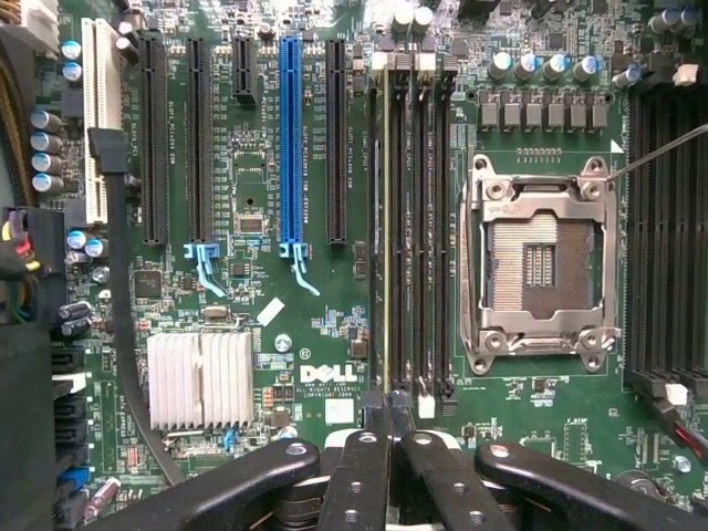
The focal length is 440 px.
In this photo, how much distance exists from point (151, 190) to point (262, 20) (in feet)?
0.305

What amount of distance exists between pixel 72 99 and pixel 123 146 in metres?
0.038

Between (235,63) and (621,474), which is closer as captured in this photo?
(235,63)

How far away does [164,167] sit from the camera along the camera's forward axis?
0.195m

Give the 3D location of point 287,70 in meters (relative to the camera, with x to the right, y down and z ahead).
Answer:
(-0.029, -0.088, 0.191)

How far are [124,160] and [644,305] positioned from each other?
24.6 centimetres

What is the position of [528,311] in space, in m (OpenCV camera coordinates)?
(0.082, 0.019, 0.204)

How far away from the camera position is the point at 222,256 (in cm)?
20.1

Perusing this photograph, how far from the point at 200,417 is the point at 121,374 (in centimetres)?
4.1

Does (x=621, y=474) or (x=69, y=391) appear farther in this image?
(x=621, y=474)

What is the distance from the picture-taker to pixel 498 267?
0.204 metres

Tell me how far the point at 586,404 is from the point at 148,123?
0.244m

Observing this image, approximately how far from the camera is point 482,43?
0.665ft

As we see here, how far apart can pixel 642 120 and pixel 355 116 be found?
13.5cm

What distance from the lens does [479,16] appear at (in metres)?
0.202

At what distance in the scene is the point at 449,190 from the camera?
20.1 cm

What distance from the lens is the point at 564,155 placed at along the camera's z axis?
20.6 centimetres

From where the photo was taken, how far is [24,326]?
165 millimetres

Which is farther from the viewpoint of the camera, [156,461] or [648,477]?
[648,477]

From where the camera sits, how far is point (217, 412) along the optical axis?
19.3 cm

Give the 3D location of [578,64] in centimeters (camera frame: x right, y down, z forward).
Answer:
(10.5, -9.6, 20.1)
